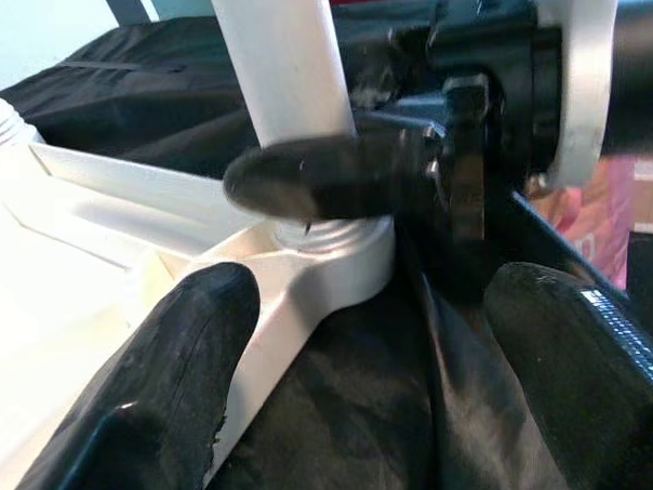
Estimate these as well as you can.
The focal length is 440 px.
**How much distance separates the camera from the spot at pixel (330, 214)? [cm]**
14.3cm

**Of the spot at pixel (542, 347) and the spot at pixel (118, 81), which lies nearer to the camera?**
the spot at pixel (542, 347)

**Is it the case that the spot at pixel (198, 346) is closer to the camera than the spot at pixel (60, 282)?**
yes

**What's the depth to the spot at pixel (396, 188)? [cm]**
12.8cm

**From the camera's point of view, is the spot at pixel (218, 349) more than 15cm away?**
no

